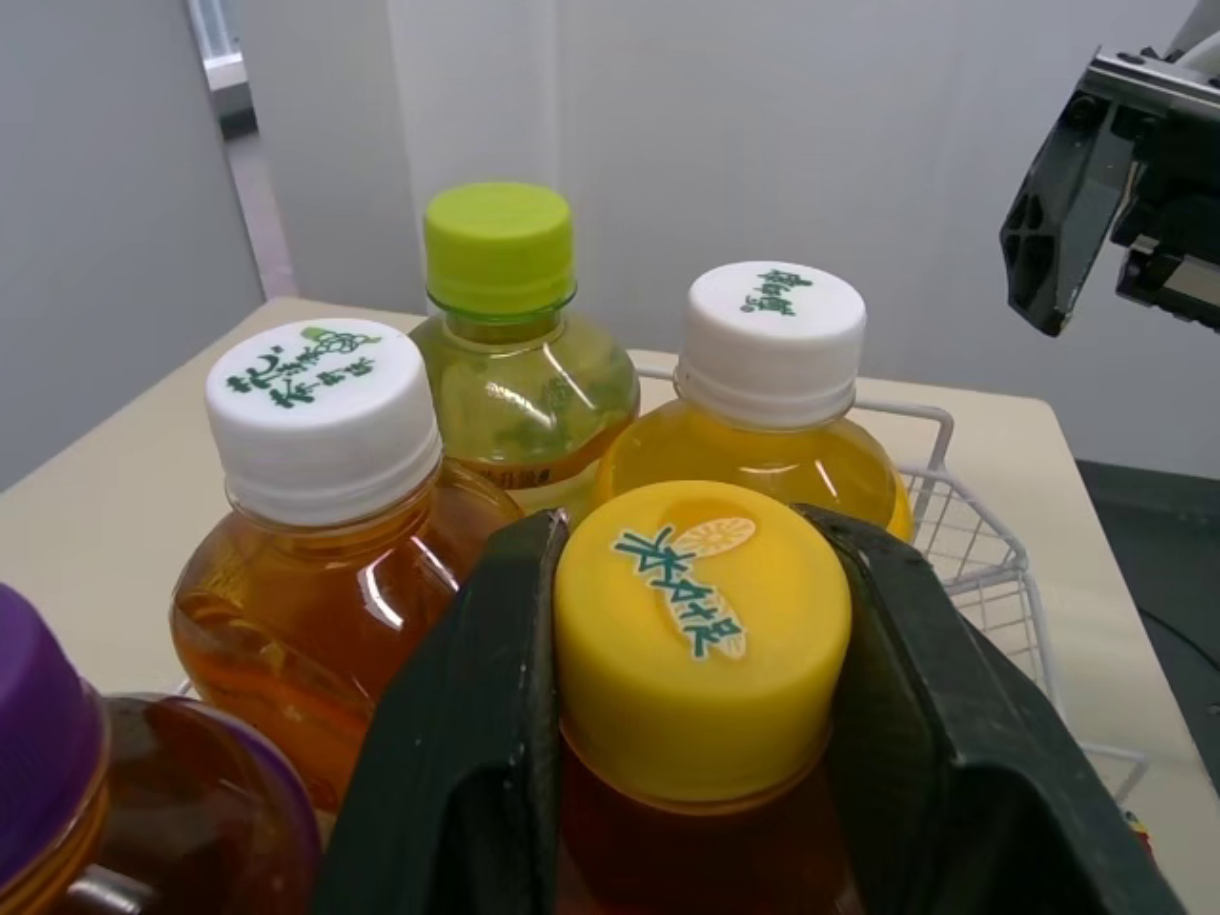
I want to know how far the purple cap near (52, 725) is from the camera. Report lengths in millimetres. 73 millimetres
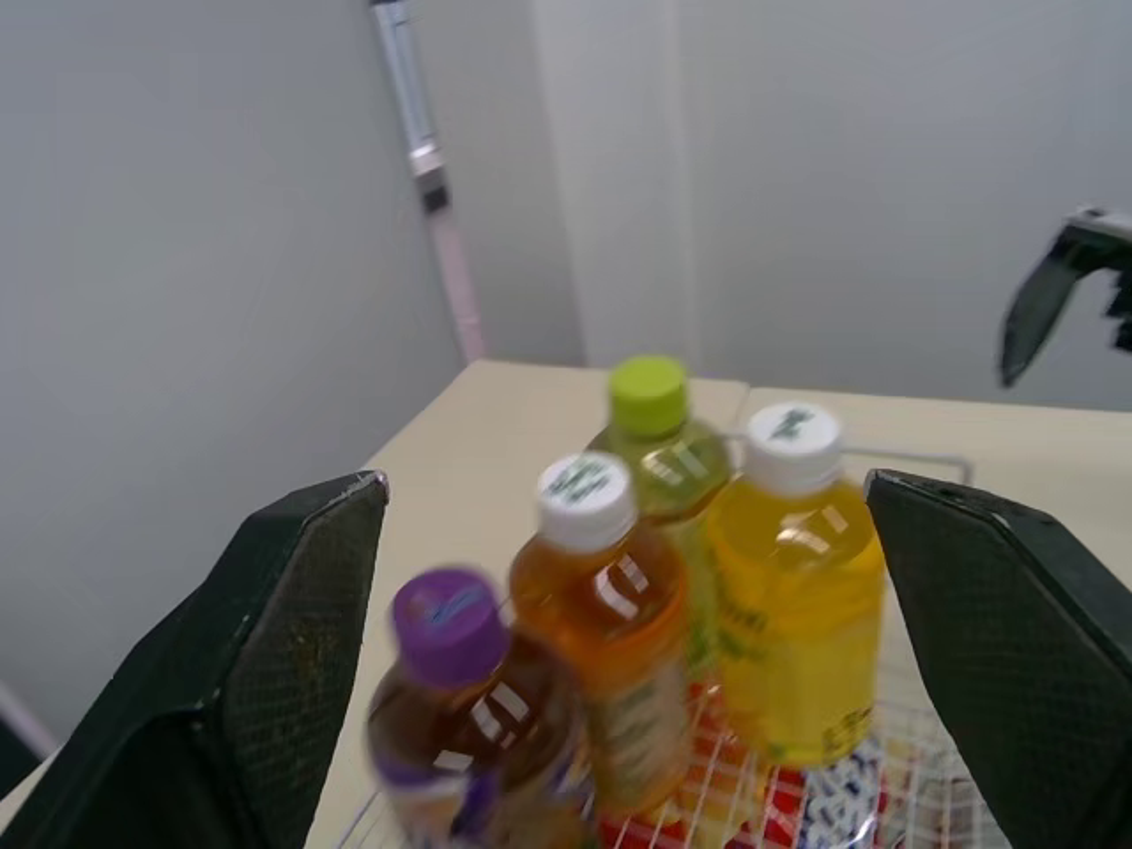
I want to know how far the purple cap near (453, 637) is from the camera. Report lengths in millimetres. 177 millimetres
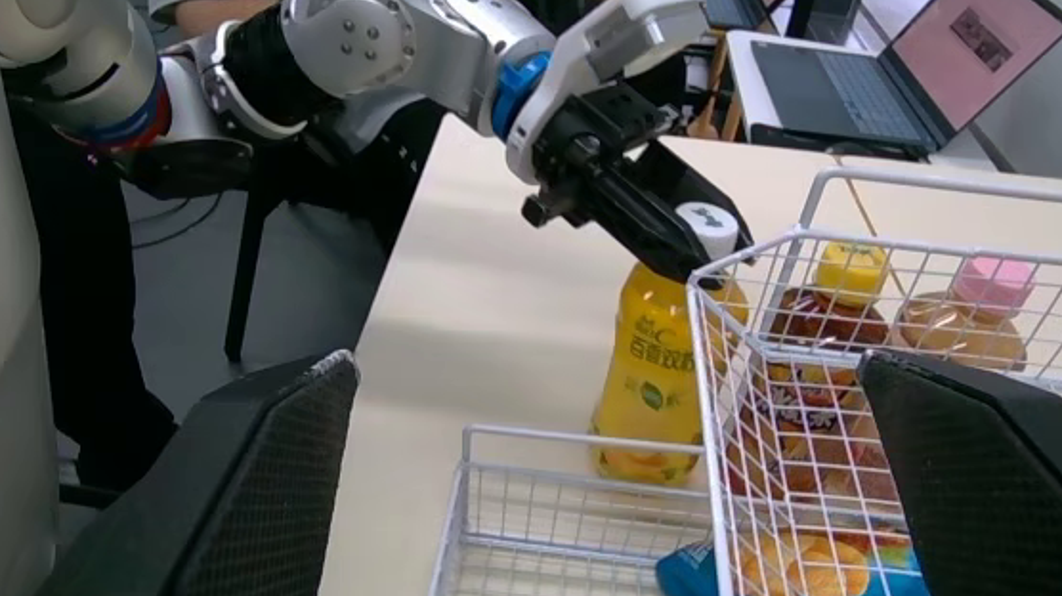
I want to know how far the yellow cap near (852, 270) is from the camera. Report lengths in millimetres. 328 millimetres
